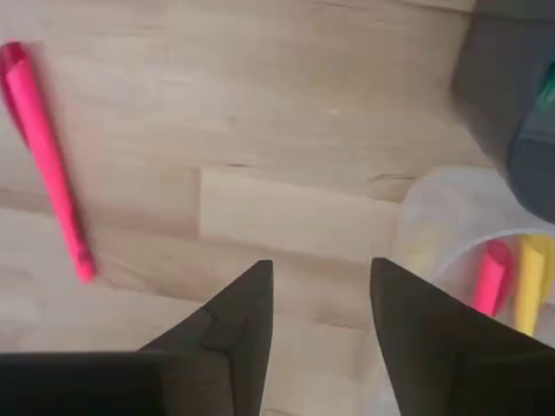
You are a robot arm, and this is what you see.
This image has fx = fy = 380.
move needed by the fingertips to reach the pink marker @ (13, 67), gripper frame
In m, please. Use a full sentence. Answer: Relative to the jaws and in their own frame, the pink marker @ (13, 67) is 0.142m to the left, 0.058m up and 0.094m forward.
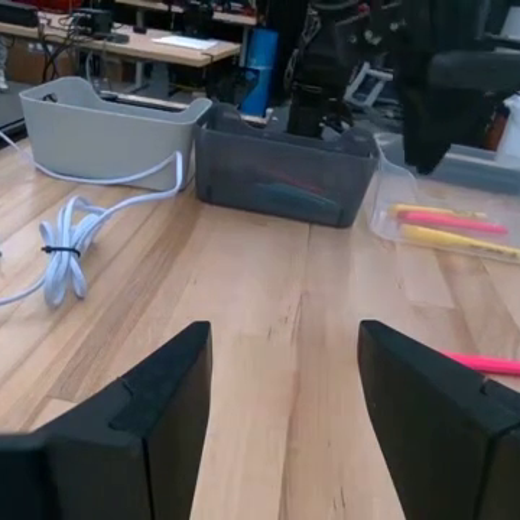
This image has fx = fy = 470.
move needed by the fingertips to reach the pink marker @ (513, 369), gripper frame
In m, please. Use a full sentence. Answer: Relative to the jaws and in their own frame, the pink marker @ (513, 369) is 0.182m to the right, 0.130m down and 0.193m forward.
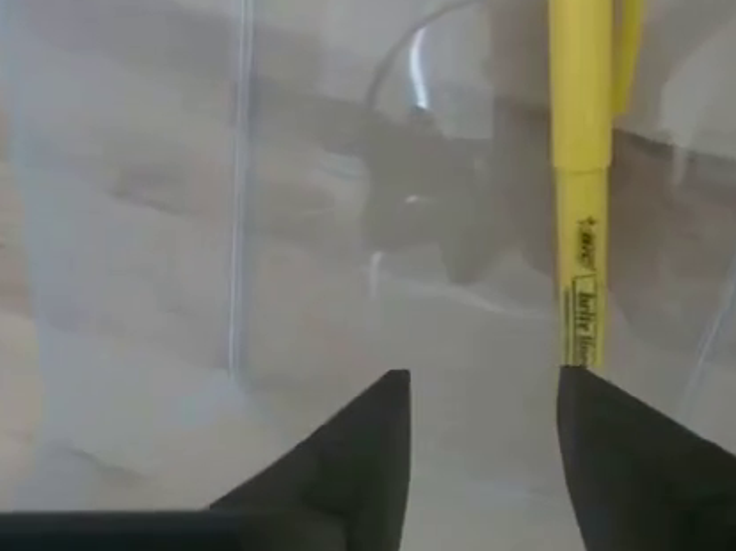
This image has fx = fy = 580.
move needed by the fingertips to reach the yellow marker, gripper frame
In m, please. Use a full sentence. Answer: Relative to the jaws and in their own frame, the yellow marker is 0.019m to the right, 0.057m up and 0.018m forward.
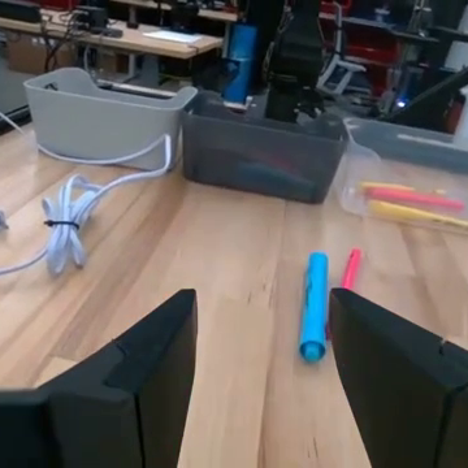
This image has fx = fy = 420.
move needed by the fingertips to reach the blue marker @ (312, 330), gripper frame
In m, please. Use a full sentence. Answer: Relative to the jaws and in their own frame, the blue marker @ (312, 330) is 0.049m to the right, 0.109m down and 0.162m forward.
